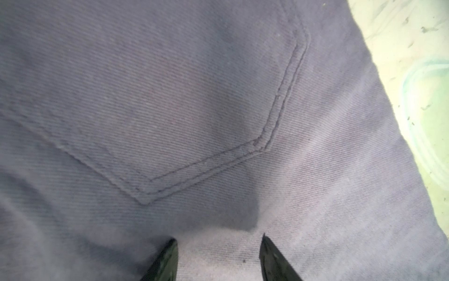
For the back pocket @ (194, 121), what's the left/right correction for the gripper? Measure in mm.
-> left: 14 millimeters
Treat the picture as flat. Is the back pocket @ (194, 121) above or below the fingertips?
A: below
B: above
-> B
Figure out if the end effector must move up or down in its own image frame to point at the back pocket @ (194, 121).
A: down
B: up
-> B
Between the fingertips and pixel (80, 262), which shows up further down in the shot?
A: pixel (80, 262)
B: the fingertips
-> A
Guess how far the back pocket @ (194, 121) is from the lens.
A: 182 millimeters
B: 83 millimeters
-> B
